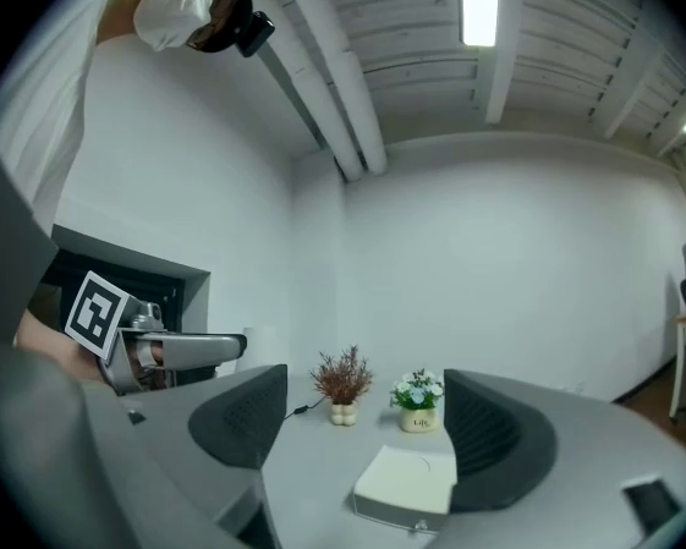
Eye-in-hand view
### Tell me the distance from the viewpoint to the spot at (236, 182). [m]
Close to 0.944 m.

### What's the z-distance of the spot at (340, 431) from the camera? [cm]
48.9 cm.

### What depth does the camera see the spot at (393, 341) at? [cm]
115.8 cm, roughly.

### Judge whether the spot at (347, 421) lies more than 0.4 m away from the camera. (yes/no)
yes

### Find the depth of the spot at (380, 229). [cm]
Around 135.0 cm.

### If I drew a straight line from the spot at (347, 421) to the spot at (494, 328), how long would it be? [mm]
I'd say 1033 mm.

